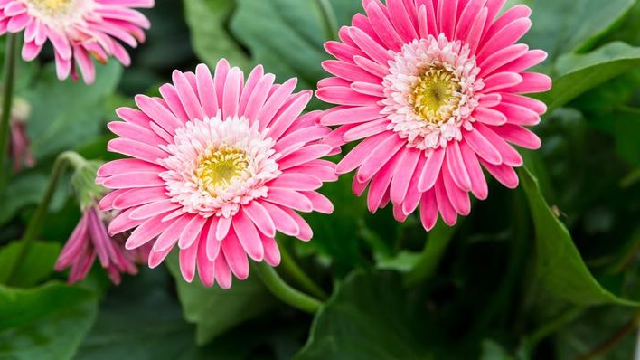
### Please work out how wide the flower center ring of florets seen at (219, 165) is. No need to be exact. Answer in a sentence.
The flower center ring of florets seen at (219, 165) has a width of 43 millimeters.

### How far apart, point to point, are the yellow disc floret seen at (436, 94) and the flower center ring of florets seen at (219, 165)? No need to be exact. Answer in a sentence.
The real-world distance between the yellow disc floret seen at (436, 94) and the flower center ring of florets seen at (219, 165) is approximately 86 millimeters.

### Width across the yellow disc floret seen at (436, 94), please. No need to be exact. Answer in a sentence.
To grasp the yellow disc floret seen at (436, 94), the gripper must open about 21 millimeters.

